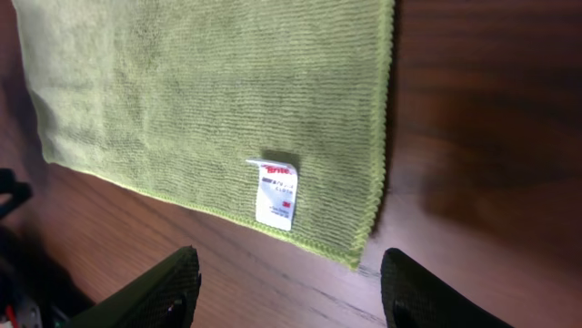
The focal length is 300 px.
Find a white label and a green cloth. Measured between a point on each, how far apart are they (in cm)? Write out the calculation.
White label: at (277, 173), depth ~ 13.9 cm
Green cloth: at (183, 87), depth ~ 15.9 cm
Difference across the image ~ 6.9 cm
Depth difference = 15.9 - 13.9 = 2.0 cm
Total distance = sqrt(difference across the image**2 + depth difference**2) = sqrt(6.9**2 + 2.0**2) = 7.2 cm
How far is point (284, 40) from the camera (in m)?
0.12
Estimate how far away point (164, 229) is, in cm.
19.7
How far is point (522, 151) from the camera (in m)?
0.09
